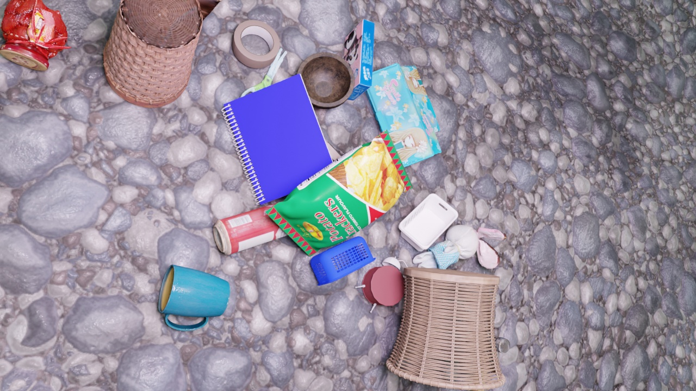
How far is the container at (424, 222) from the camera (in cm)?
111.2
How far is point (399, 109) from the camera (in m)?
1.116
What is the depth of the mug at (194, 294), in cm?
86.9
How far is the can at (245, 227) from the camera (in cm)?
94.5
